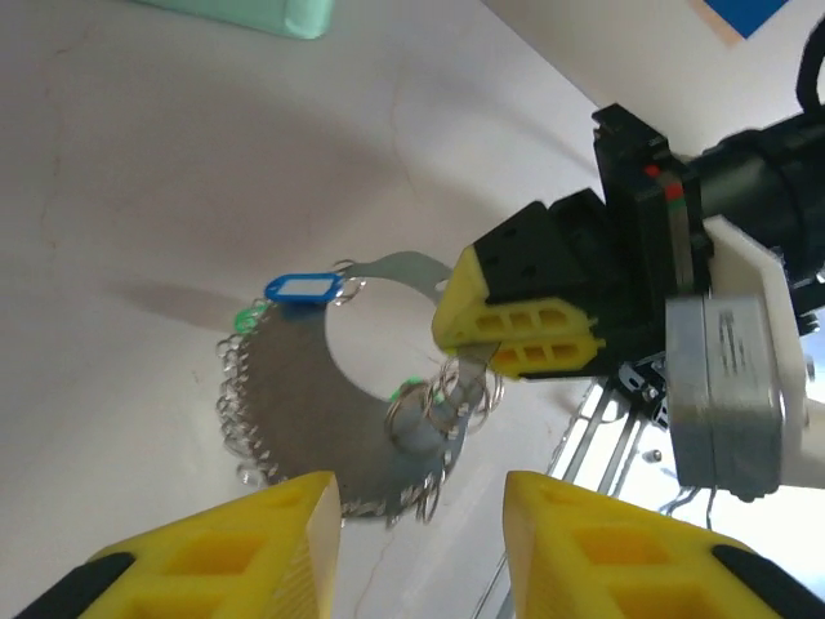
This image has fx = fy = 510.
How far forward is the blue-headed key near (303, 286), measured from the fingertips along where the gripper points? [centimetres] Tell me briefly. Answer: 17.7 cm in the pointing direction.
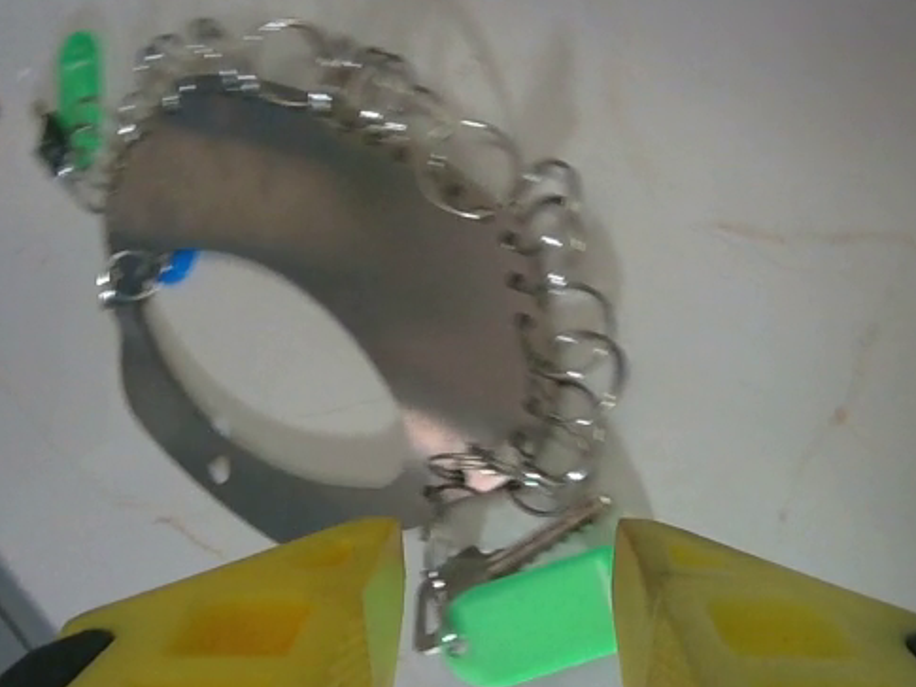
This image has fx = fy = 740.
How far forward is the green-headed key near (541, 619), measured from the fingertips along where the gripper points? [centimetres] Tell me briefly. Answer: 3.7 cm in the pointing direction.
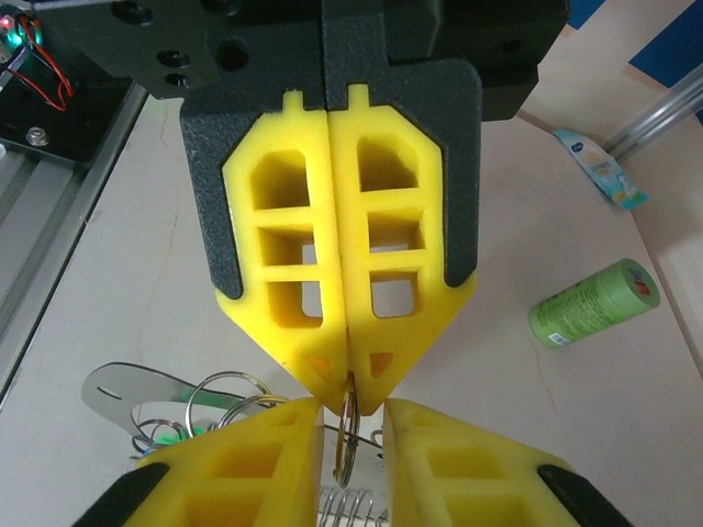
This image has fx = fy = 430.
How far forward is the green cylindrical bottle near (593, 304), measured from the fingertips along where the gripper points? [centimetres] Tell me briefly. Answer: 26.2 cm in the pointing direction.
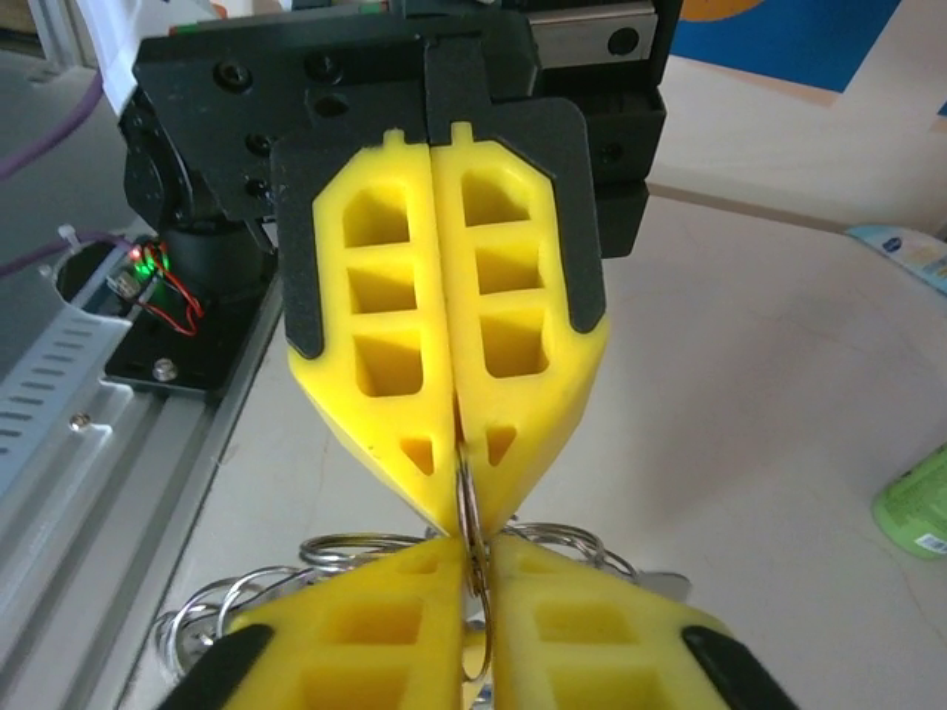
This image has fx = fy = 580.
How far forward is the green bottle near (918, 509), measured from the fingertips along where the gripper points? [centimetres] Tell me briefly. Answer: 20.2 cm in the pointing direction.
